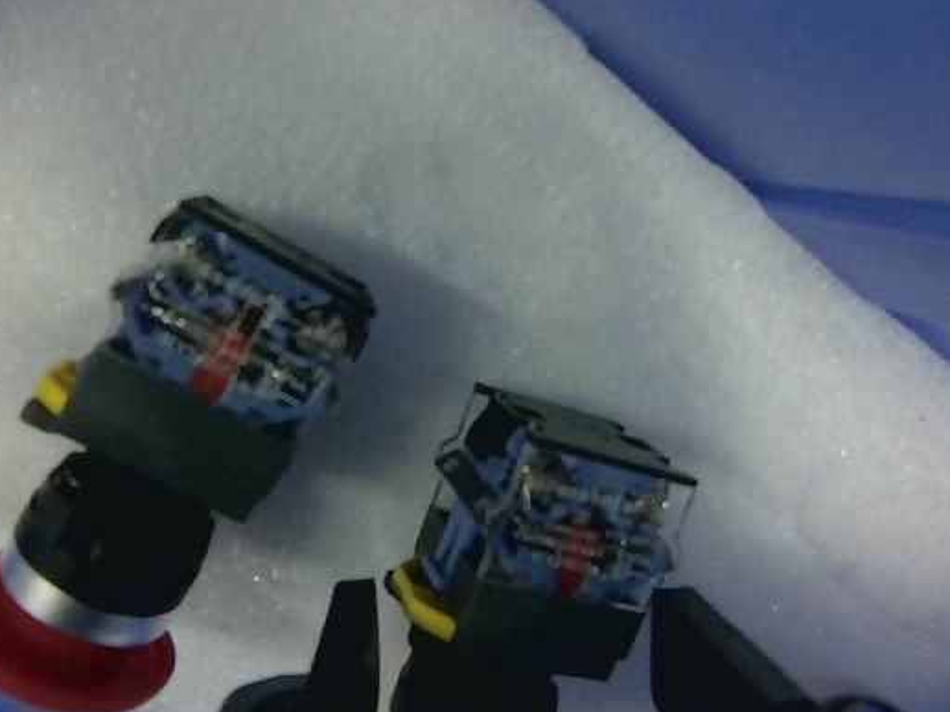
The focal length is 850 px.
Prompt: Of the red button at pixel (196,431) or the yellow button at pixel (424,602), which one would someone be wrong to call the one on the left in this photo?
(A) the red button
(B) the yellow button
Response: B

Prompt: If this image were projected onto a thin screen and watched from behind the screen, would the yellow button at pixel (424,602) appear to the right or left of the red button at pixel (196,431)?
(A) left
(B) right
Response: A

